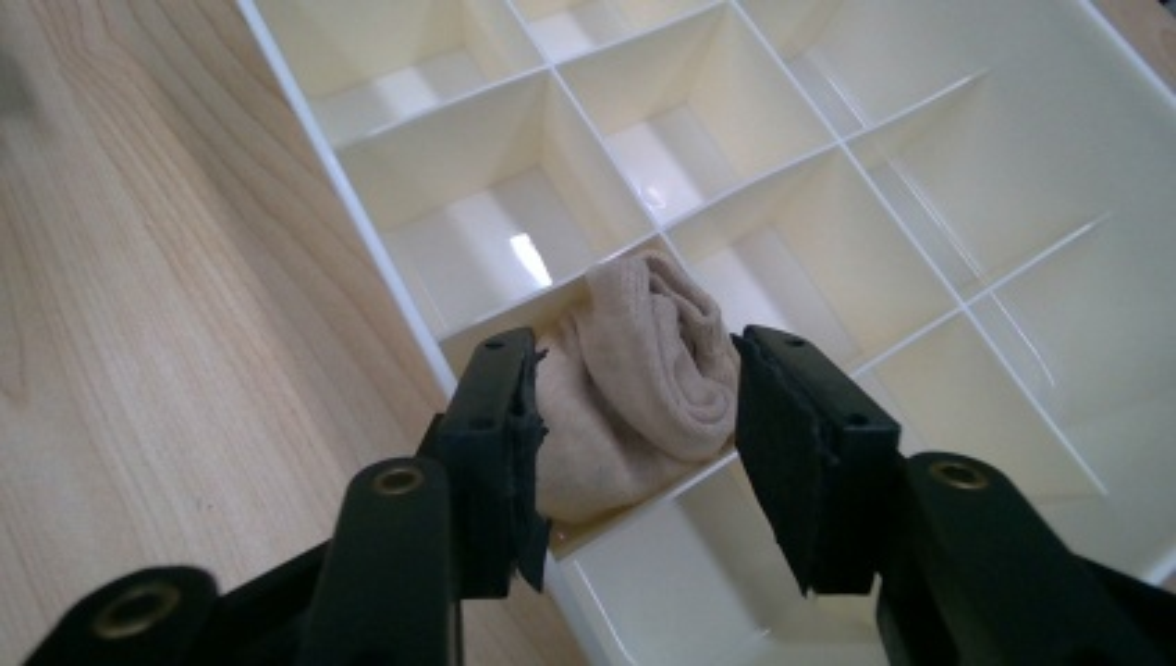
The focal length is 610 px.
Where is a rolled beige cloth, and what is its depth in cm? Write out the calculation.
Position in the image: (644, 381)
Edge pixels: (637, 256), (637, 500)
Size in the image = 500 - 256 = 244 px
Actual size ~ 6.0 cm
Depth = focal length * actual size / size in the image = 610 * 6.0 / 244 = 15.0 cm
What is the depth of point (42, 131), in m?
0.19
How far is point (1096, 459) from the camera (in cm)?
17.2
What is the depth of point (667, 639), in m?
0.17
